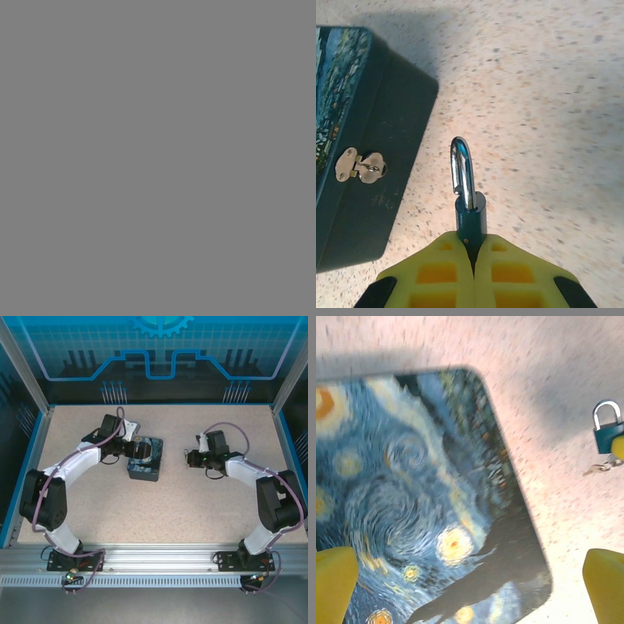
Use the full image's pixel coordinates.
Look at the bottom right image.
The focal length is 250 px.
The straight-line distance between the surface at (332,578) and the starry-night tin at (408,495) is 70mm.
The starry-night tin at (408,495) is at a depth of 145mm.
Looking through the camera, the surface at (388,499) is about 140mm away.
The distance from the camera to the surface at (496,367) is 285mm.
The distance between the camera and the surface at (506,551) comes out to 163mm.
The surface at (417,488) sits 147mm from the camera.
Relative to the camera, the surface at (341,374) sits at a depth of 215mm.
